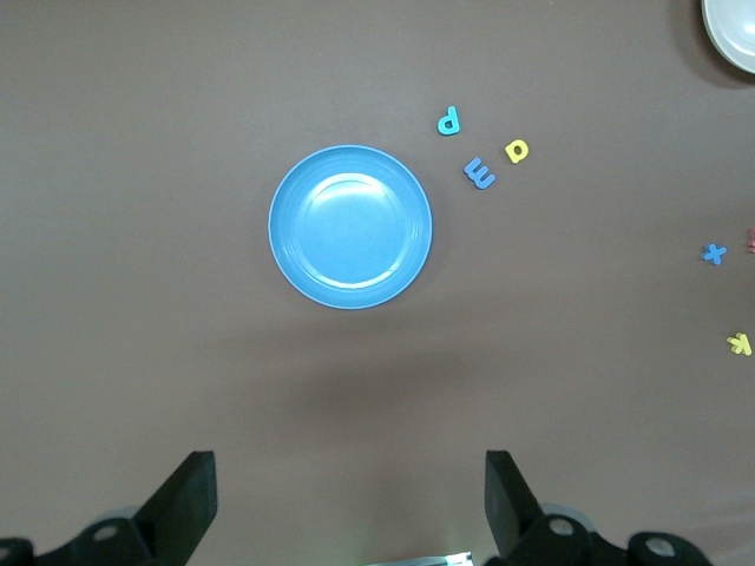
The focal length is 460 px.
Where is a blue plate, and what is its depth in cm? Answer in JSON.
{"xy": [349, 226], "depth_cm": 57.2}
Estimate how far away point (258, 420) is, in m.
0.62
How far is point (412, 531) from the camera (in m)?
0.66
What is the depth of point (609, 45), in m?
0.55
